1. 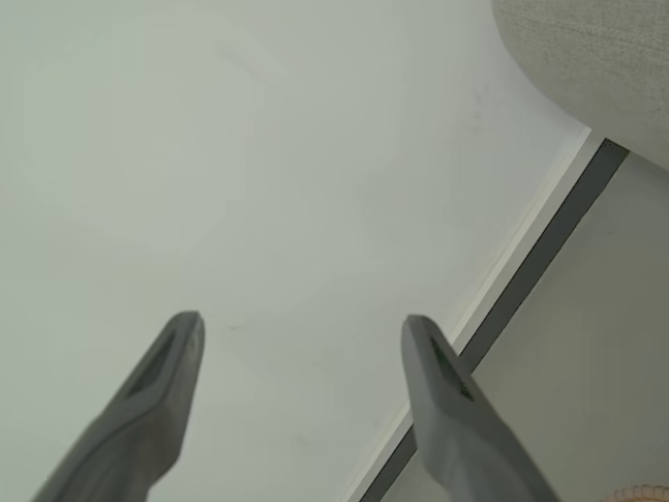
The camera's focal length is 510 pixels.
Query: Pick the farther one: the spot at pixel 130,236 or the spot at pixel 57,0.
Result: spot at pixel 130,236
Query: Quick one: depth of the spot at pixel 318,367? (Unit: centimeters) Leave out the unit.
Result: 73.4
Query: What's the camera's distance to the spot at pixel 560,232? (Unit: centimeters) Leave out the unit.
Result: 67.7
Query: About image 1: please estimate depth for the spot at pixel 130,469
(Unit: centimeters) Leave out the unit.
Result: 7.0
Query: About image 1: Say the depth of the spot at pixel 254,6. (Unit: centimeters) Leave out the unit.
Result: 49.6
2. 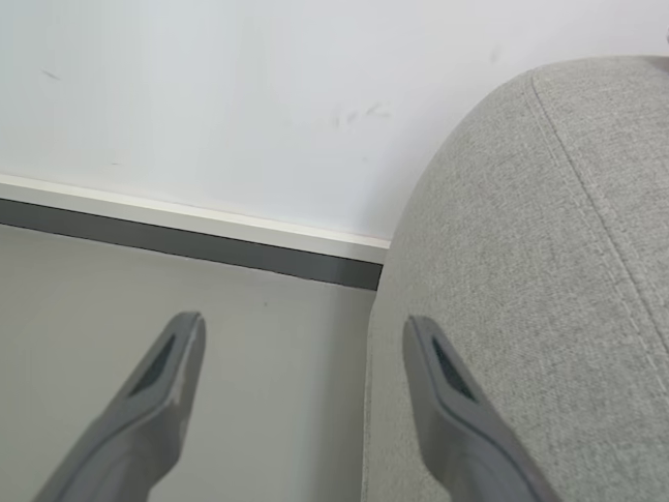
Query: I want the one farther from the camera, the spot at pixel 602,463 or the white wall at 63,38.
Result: white wall at 63,38
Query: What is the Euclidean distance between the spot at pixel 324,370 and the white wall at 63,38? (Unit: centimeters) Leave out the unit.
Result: 38.9
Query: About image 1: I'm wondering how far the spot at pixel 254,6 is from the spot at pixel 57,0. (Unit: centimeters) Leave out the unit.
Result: 18.1
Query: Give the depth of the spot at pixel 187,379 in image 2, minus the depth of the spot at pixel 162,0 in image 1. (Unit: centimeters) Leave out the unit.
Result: -39.1
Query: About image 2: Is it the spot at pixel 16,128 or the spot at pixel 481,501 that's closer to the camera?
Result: spot at pixel 481,501
